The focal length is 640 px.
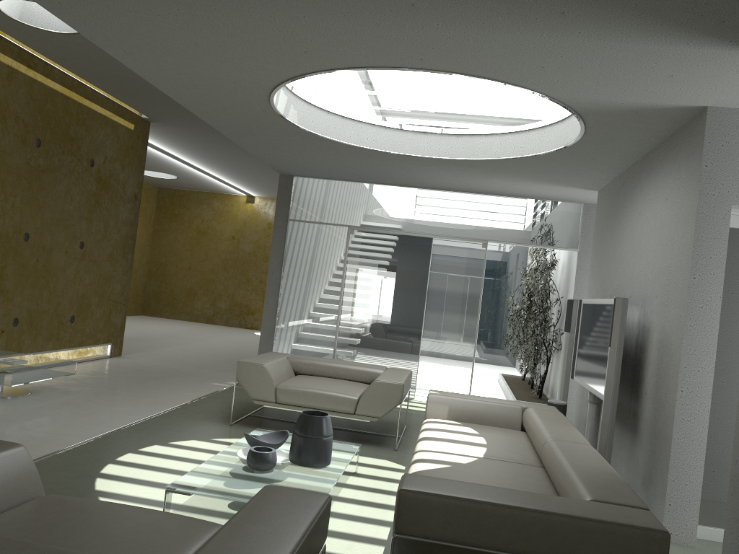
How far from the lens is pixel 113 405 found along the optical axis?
5.86 m

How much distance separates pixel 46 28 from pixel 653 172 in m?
5.35

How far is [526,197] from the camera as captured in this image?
8000mm

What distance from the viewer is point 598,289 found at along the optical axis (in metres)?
6.49

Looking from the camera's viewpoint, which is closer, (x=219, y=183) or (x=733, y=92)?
(x=733, y=92)

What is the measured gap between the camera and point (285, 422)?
5978mm

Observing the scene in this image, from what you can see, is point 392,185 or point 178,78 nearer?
point 178,78

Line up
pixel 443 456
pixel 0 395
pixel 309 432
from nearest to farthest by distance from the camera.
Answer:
1. pixel 443 456
2. pixel 309 432
3. pixel 0 395

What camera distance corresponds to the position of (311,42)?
3688mm

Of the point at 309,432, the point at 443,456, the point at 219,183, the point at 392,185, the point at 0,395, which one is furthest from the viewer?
the point at 219,183

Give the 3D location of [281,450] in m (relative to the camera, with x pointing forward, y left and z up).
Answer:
(4.22, 0.58, -1.15)

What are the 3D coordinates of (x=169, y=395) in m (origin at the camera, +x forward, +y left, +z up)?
(6.58, 2.05, -1.22)

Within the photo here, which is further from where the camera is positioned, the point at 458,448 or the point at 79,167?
the point at 79,167

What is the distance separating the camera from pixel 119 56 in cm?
435

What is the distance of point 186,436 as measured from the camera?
16.6 feet

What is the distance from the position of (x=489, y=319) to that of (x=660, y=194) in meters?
9.42

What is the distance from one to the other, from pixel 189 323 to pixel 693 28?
14024 millimetres

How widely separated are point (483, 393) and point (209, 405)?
4.50 meters

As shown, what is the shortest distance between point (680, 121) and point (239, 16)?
2971mm

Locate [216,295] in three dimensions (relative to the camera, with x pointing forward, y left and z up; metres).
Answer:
(15.98, 3.83, -0.46)

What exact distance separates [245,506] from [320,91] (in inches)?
164

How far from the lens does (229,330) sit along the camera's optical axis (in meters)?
14.8

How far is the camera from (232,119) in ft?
18.9
